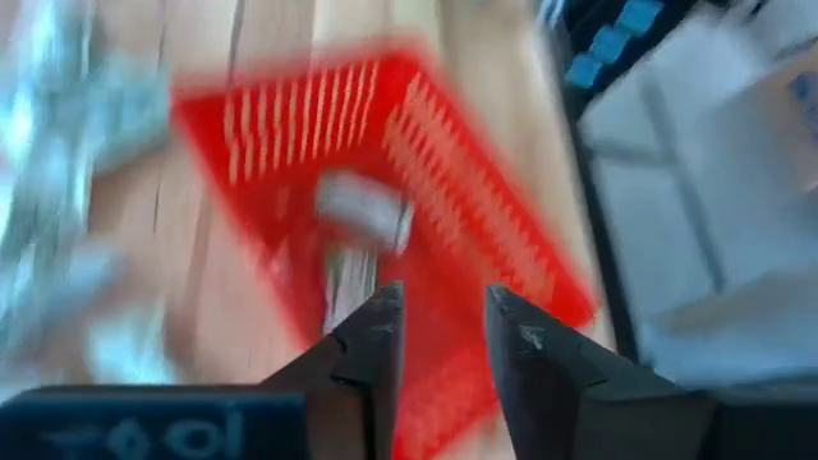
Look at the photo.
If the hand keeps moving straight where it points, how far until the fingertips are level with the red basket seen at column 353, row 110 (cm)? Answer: 10.8 centimeters.
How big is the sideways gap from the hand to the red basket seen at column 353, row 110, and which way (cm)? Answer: That's 3.8 centimeters left.
